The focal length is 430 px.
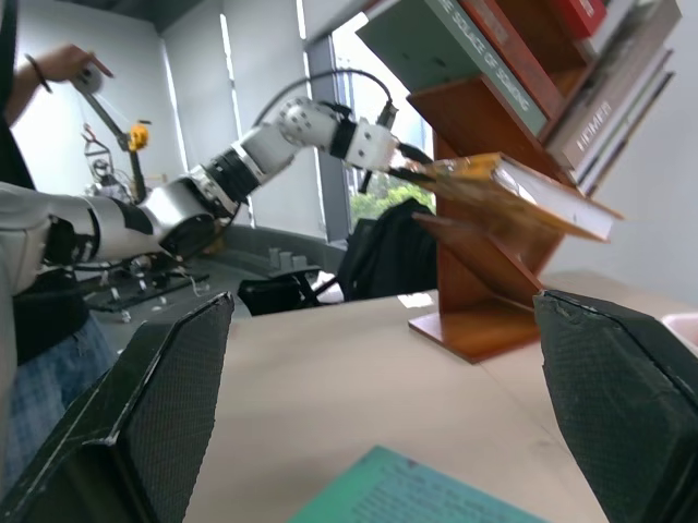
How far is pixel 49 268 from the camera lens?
385 mm

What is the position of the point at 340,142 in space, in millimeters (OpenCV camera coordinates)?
(-3, -137, 495)

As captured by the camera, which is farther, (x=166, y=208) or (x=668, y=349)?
(x=166, y=208)

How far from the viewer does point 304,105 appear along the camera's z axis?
489mm

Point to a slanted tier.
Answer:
(479, 304)

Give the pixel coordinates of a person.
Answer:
[57, 318]

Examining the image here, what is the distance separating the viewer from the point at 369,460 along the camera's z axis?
367 millimetres

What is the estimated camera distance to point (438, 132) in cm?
49.0

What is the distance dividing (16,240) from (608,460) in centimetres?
40.0

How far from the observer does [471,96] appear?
1.358 ft

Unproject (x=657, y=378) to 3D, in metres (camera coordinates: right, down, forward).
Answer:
(0.047, 0.018, 0.063)

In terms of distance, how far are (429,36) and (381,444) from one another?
369 millimetres

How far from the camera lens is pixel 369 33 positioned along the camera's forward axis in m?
0.419

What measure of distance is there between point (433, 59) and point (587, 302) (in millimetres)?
382

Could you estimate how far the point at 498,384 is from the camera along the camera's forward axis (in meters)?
0.468

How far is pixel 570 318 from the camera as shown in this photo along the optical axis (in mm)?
85

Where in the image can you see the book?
[522, 202]

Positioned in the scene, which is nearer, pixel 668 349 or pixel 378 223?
pixel 668 349

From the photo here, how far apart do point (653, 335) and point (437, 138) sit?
0.477m

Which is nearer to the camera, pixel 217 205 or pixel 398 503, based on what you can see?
pixel 398 503
